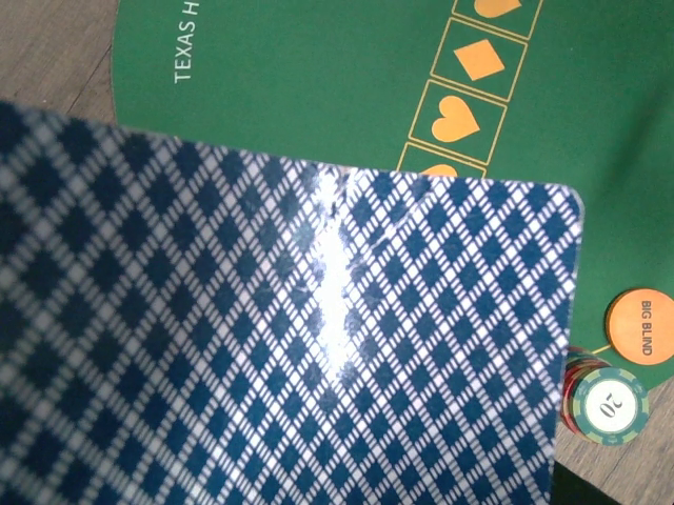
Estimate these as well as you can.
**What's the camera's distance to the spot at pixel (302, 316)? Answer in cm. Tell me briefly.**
5 centimeters, roughly.

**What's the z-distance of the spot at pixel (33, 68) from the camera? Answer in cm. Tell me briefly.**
Around 27 centimeters.

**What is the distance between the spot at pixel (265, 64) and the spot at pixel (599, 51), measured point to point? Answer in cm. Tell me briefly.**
Around 22 centimeters, point to point.

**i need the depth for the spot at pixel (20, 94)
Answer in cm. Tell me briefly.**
The spot at pixel (20, 94) sits about 27 centimeters away.

